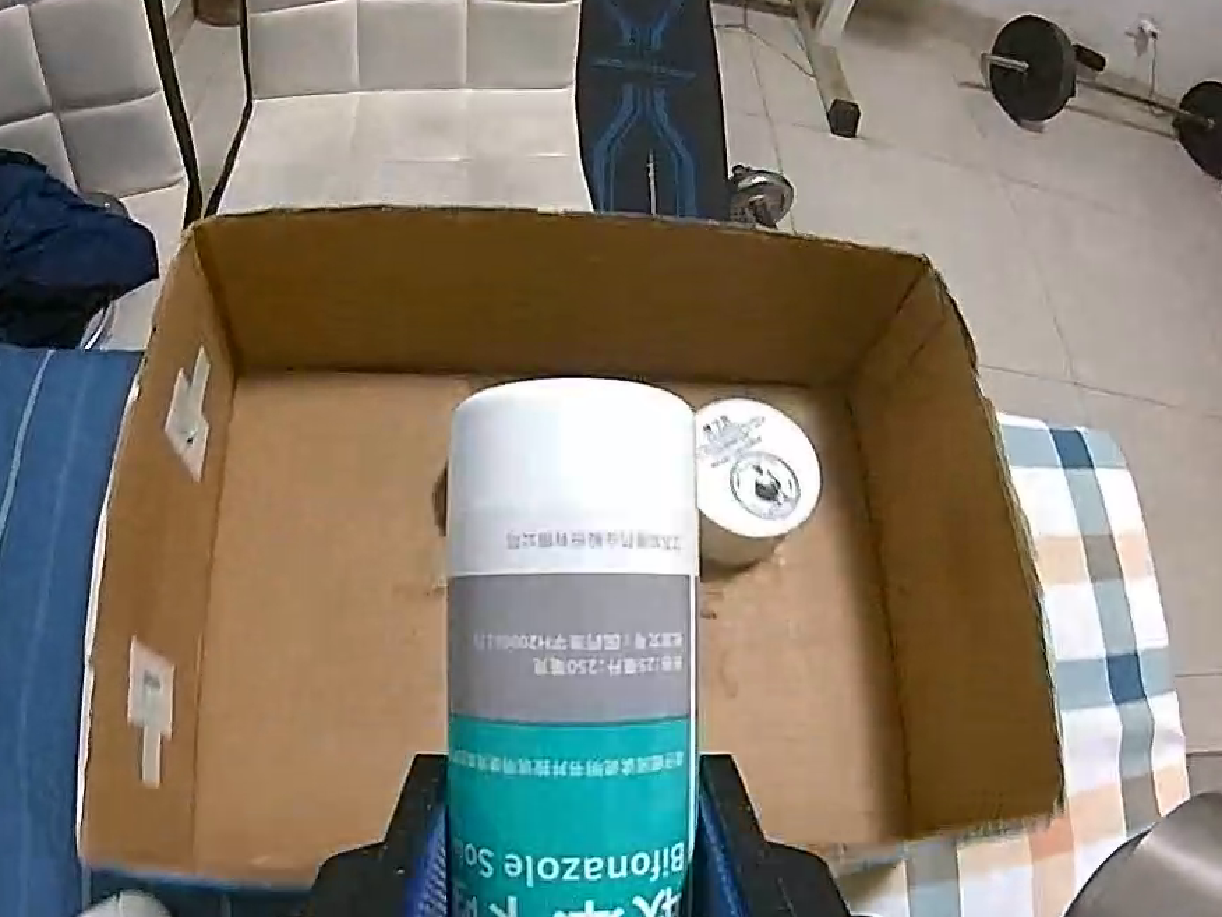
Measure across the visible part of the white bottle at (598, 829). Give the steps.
True size ≈ 3.0 cm
Edge pixels: (449, 829), (691, 829)
Size in pixels = 691 − 449 = 242 px
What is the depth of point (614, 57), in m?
1.339
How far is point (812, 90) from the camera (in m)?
1.667
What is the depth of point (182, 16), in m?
1.460
